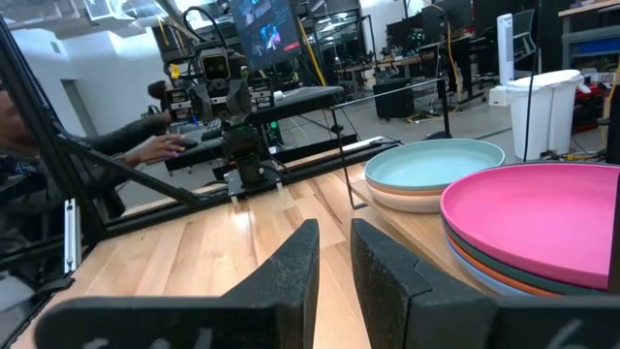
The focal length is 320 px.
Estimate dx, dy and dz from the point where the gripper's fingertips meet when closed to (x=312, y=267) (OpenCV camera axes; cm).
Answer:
(-0.9, 0.3, -3.6)

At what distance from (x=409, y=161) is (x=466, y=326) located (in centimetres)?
52.7

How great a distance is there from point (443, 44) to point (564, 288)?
4359 mm

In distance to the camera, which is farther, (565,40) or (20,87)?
(565,40)

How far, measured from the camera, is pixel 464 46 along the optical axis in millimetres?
3858

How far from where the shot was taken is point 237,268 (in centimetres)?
46.0

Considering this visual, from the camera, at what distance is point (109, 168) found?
65.1 cm

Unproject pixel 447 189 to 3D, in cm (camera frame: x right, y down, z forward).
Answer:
(14.0, 1.3, 31.5)

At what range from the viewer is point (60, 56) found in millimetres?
4055

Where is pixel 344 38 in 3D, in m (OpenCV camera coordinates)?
(0.537, -2.020, 4.592)

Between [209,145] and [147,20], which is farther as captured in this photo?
[147,20]

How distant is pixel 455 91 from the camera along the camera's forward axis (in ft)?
13.745

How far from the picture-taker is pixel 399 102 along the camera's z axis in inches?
155.53

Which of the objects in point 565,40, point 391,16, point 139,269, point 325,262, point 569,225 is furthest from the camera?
point 391,16

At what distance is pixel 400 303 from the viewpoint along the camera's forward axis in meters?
0.061

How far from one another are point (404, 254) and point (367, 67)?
4.750 meters

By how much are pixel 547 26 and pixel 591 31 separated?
1.469ft

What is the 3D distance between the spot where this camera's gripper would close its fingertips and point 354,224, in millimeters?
10

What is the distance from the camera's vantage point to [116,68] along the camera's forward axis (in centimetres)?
424.4

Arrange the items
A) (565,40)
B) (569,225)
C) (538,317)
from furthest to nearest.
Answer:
1. (565,40)
2. (569,225)
3. (538,317)

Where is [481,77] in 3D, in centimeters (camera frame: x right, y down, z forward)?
(229.1, -130.2, 410.1)

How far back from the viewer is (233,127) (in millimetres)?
677

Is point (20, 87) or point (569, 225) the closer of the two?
point (569, 225)

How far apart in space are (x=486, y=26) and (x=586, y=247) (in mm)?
4439

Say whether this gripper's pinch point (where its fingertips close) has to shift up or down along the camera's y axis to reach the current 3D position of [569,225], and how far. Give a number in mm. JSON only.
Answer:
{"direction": "down", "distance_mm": 25}

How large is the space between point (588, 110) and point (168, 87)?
328.4cm

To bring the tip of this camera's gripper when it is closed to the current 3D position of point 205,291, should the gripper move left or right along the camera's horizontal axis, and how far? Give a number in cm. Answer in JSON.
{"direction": "left", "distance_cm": 14.9}
